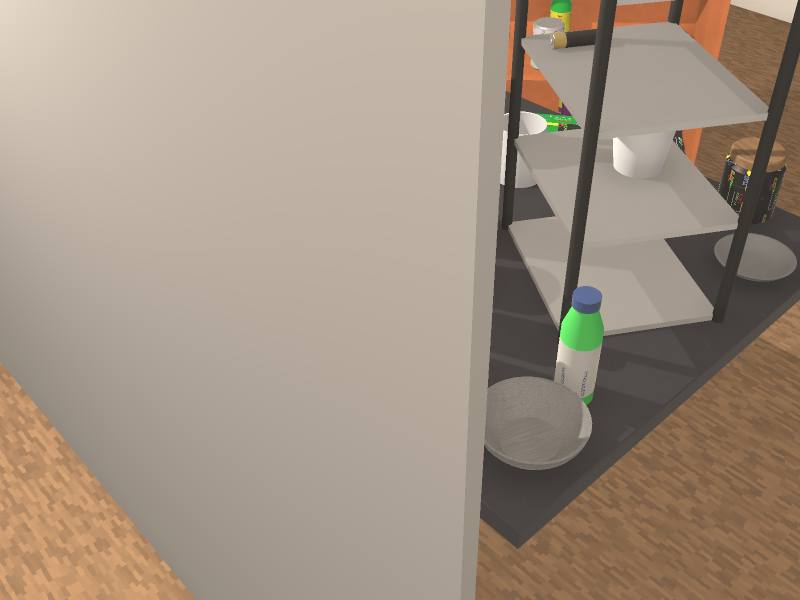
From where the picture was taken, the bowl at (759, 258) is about 117.3 centimetres away.
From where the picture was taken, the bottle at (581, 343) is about 91.4 centimetres away.
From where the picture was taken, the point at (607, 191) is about 104.8 centimetres away.
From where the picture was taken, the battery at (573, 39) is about 102.6 centimetres away.
